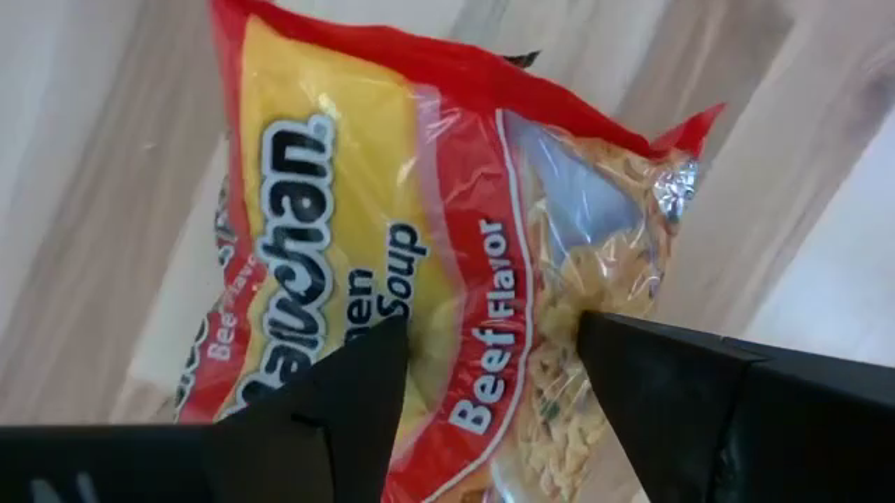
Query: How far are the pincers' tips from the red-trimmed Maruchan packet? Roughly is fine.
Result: Approximately 4 centimetres
